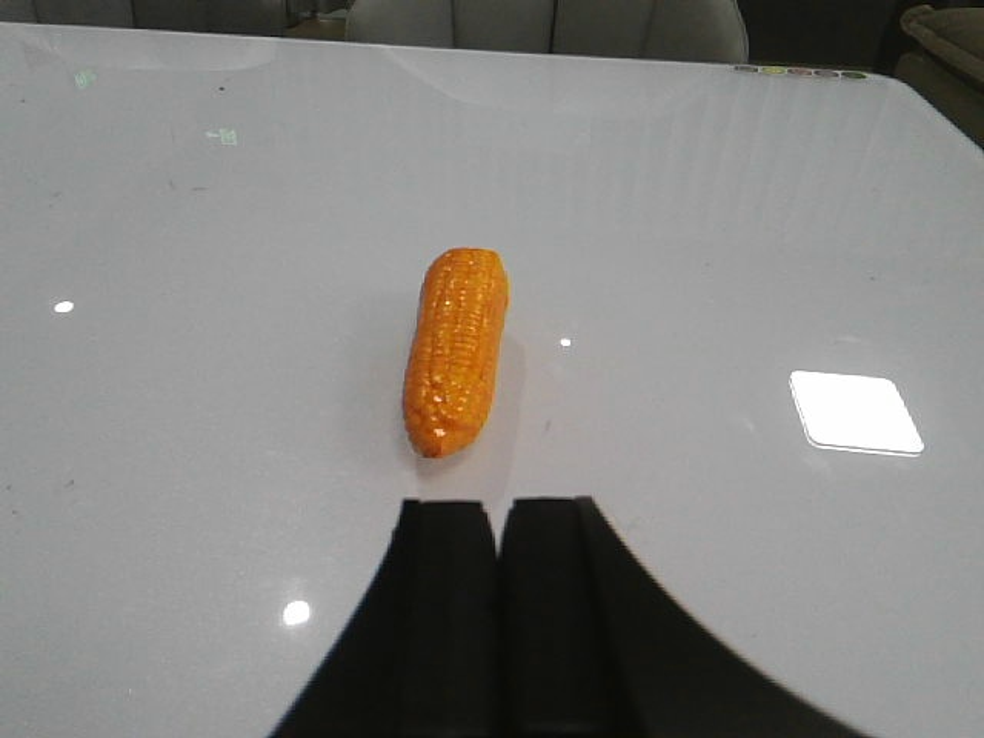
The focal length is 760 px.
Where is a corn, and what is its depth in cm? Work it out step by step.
Pixel: (455, 349)
Endpoints: (411, 346), (499, 359)
Size in the image = √((499 - 411)² + (359 - 346)²) = 89 px
Actual size ≈ 4.0 cm
Depth = focal length × actual size / size in the image = 760 × 4.0 / 89 = 34.2 cm
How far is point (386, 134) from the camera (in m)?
0.634
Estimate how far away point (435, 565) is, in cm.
9.7
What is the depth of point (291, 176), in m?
0.559
